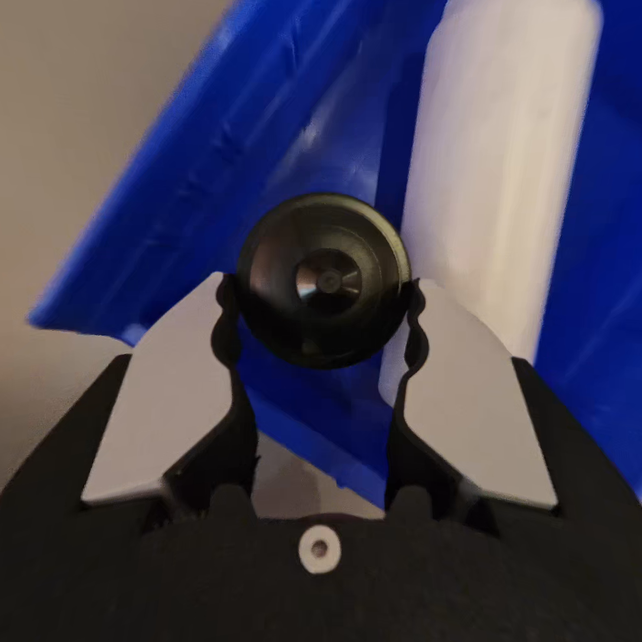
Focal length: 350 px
Let me know the depth of point (47,24). I need it in cm.
~19.0 cm.

Q: distance between point (47,24) and point (376,252)? I need it in cm.
~23.2 cm.

Point (511,467) or point (220,235), farther from camera?
Point (220,235).

Point (376,252) is less than 20 cm from camera, true? Write 1 for yes and 0 for no.
1

Camera distance of point (142,36)? I need it in cm.
~19.2 cm.

